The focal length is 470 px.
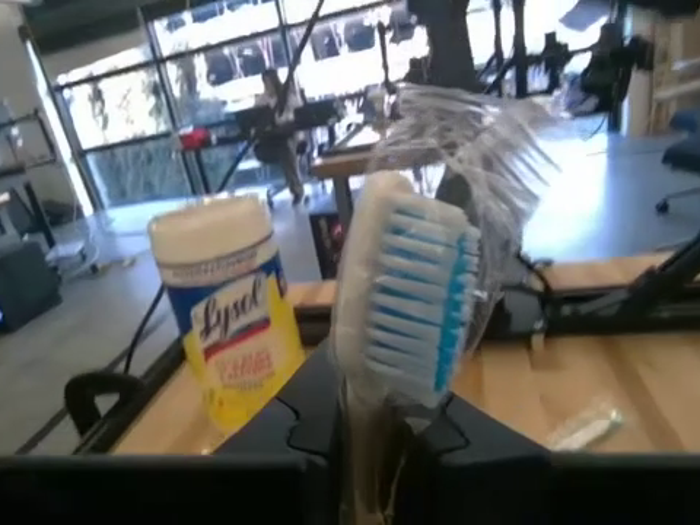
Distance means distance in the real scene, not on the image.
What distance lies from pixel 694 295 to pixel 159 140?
4933mm

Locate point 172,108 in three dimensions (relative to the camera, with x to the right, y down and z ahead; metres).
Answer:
(-1.759, -1.526, 4.550)

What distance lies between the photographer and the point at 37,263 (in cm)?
320.2

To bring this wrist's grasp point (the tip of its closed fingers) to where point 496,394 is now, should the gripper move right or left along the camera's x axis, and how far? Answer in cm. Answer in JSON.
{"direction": "right", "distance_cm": 13.2}

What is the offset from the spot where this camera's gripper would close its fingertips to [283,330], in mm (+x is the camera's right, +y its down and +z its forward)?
(-60, 41, 309)

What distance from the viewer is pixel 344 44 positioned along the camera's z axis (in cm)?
385.1

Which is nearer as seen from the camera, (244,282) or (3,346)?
(244,282)

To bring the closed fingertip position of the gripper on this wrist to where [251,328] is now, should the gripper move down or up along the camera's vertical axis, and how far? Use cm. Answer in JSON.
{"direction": "down", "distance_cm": 3.6}

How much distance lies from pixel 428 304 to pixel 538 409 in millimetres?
393

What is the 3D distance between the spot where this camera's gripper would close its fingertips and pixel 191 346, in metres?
0.34

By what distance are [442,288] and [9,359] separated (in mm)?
3291

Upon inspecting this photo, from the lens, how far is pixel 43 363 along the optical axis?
2489mm

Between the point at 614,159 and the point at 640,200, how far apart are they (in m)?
1.00

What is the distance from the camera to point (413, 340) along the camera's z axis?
7.0 cm

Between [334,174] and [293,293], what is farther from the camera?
[334,174]

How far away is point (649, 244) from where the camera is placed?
2388mm

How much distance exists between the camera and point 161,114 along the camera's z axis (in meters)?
4.59

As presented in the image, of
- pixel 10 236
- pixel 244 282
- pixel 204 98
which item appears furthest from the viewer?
pixel 204 98

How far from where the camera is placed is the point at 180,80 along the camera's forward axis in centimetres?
445.8

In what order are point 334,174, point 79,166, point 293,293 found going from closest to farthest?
point 293,293, point 334,174, point 79,166

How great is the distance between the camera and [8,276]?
297.7 cm

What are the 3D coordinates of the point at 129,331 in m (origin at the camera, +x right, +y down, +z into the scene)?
(-1.305, 0.409, 2.678)

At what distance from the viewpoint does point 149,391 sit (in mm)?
516

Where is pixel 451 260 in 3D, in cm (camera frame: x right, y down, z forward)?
(1.4, 0.0, 6.9)

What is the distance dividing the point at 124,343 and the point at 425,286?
2826 millimetres

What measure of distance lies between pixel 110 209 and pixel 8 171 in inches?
52.62
